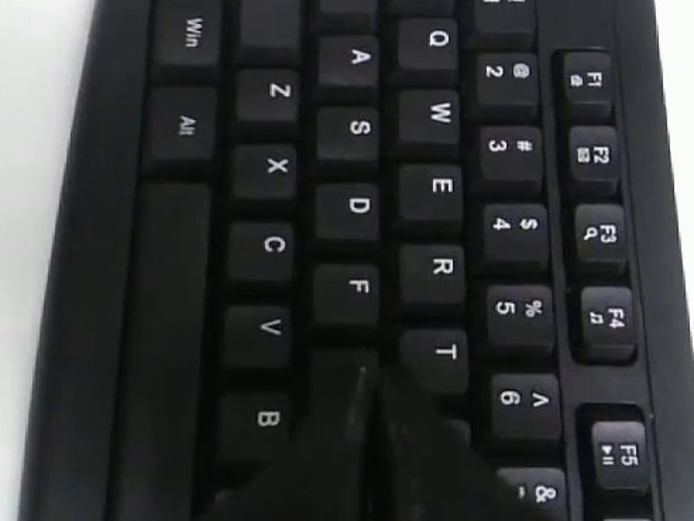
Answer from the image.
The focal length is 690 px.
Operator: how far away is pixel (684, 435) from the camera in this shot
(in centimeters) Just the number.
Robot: 14.6
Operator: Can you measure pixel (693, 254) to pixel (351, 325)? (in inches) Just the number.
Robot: 3.7
